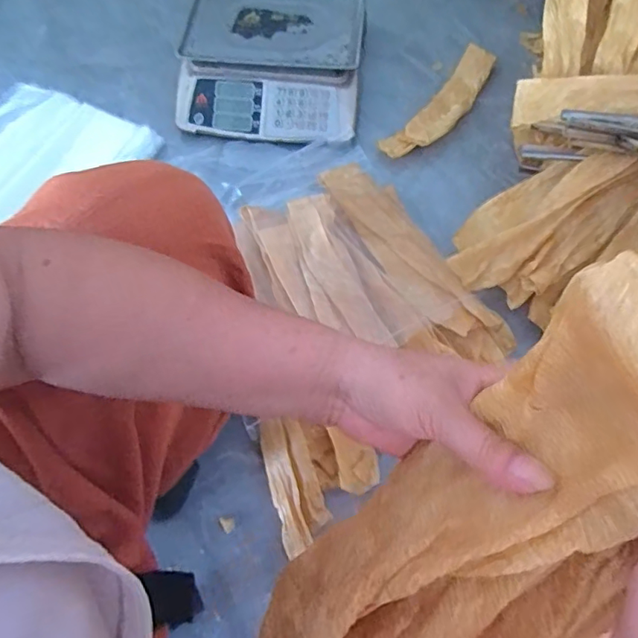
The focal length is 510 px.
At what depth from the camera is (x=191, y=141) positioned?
0.972m

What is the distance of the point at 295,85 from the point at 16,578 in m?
0.879

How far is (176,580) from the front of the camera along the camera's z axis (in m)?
0.423

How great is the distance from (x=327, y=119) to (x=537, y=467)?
82.0cm

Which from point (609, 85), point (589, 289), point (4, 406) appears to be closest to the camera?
point (589, 289)

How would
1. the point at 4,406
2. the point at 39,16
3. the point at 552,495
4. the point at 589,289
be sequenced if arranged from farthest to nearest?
the point at 39,16, the point at 4,406, the point at 552,495, the point at 589,289

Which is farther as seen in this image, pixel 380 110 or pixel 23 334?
pixel 380 110

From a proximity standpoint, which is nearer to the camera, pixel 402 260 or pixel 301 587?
pixel 301 587

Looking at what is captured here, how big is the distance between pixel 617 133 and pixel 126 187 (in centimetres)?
62.8

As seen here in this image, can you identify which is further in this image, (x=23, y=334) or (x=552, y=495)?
(x=23, y=334)

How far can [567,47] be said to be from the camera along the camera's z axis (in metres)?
0.770

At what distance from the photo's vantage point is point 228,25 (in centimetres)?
95.5

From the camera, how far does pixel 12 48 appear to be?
1093 mm

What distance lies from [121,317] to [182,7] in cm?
109.5

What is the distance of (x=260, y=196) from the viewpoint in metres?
0.834

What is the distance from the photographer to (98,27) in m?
1.088

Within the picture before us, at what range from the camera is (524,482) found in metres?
0.246

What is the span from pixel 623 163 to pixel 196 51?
2.514ft

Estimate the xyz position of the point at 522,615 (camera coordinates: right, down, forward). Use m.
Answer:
(0.105, 0.148, 0.274)

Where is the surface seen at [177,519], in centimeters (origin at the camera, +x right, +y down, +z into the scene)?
(-18.1, 25.6, 74.3)

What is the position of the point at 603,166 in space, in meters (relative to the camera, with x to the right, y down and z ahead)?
(0.410, -0.220, 0.673)

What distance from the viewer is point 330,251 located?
0.748 metres

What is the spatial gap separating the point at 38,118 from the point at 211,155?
35.4cm
